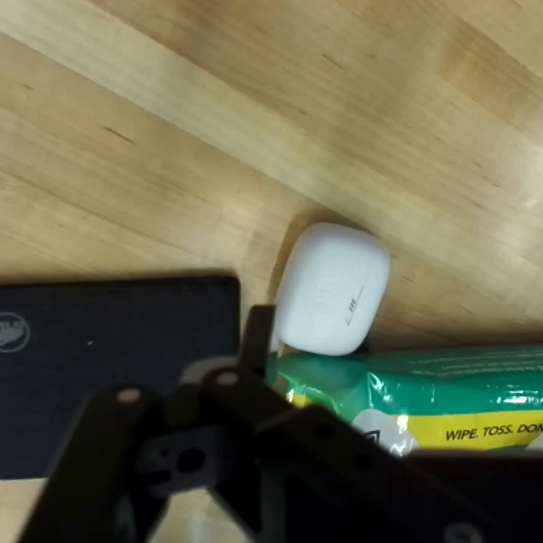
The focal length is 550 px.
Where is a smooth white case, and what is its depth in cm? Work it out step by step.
Position in the image: (333, 291)
Edges: (310, 352), (352, 227)
Apparent size = √((352 - 310)² + (352 - 227)²) = 132 px
Physical size ≈ 6.2 cm
Distance = focal length · physical size / apparent size = 550 · 6.2 / 132 = 25.8 cm
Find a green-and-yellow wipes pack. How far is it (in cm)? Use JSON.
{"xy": [449, 400], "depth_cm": 26.3}
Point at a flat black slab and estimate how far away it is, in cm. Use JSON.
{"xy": [97, 369], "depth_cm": 25.0}
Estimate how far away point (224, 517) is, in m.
0.315
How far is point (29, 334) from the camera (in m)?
0.240
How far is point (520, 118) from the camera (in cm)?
27.6
